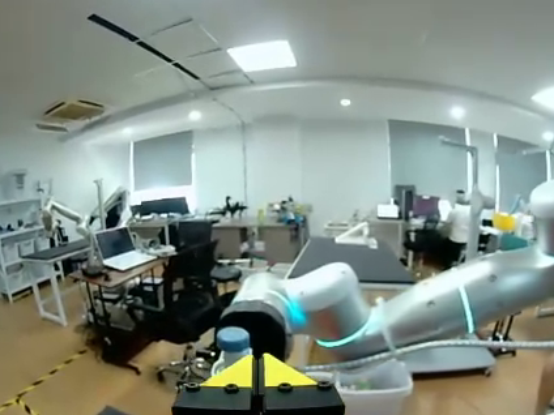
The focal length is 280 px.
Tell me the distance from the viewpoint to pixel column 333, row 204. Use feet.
15.7 ft

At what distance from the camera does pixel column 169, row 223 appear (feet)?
15.7 ft

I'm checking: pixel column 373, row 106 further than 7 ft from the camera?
Yes

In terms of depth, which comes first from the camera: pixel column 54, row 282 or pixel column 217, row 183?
Pixel column 54, row 282

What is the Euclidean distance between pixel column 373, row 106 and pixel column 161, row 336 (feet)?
13.5 ft

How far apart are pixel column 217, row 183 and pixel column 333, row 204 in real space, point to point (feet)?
7.2 ft

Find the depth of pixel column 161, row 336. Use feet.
4.4 ft

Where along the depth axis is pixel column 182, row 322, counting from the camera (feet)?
4.2 ft

